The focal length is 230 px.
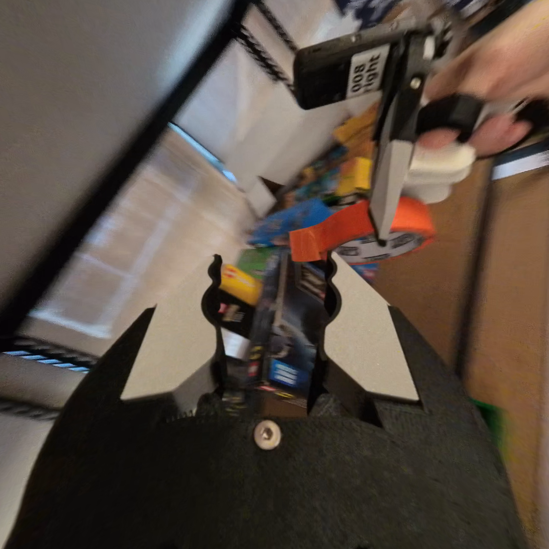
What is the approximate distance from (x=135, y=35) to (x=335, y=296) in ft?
1.821

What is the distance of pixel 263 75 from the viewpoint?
92.1cm

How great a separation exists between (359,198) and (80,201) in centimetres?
67.7

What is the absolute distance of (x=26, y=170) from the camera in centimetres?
33.1

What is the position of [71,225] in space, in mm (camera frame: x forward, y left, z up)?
(577, 507, 124)

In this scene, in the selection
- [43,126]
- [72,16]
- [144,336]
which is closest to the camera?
[144,336]

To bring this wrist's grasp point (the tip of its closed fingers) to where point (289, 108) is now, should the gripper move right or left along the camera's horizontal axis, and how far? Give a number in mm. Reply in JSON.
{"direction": "right", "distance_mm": 39}

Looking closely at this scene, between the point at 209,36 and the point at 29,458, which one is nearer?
the point at 29,458

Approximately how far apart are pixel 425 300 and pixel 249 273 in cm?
38.2

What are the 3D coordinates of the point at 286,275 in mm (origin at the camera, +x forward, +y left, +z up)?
(304, -16, -1)

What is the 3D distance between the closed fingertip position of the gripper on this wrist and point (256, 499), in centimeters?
12.4

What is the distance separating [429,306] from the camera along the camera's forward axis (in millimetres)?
394

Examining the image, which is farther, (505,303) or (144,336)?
(505,303)

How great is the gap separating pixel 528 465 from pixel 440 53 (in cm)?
86.7

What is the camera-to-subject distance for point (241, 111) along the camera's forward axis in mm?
879

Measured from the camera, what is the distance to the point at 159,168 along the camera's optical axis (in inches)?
28.28

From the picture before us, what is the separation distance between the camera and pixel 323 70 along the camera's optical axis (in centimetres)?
20.0

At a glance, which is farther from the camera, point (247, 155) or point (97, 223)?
point (247, 155)

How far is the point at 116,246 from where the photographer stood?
64.9 cm

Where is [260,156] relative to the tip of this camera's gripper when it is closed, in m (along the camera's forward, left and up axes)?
(0.525, 0.042, 0.334)

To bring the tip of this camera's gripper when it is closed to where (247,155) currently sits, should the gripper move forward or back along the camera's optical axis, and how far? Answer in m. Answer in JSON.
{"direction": "forward", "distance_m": 0.544}

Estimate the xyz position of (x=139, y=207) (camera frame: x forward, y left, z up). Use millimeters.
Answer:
(686, 402, 200)

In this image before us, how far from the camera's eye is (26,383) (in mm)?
535

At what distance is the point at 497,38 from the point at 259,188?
620mm

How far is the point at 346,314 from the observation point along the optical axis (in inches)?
3.42

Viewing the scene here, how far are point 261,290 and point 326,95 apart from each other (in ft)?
0.743

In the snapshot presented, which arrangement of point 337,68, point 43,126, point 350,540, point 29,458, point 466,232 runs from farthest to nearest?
1. point 29,458
2. point 466,232
3. point 43,126
4. point 337,68
5. point 350,540
